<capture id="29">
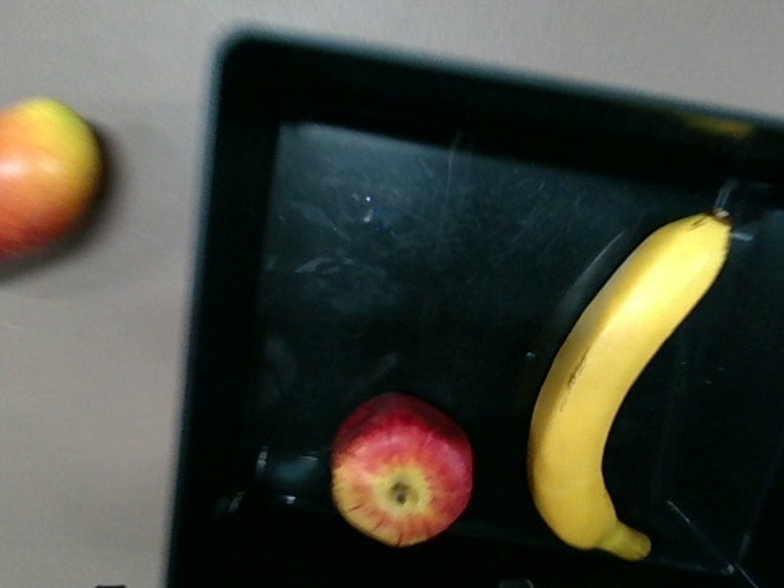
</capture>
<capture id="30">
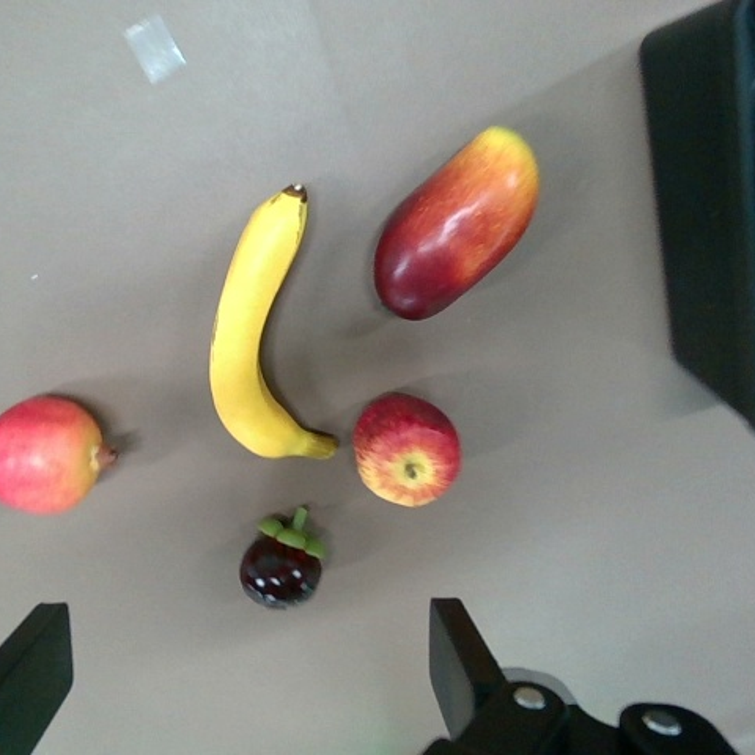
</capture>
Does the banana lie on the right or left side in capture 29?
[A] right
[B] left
A

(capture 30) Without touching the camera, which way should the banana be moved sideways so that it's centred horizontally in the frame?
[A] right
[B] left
A

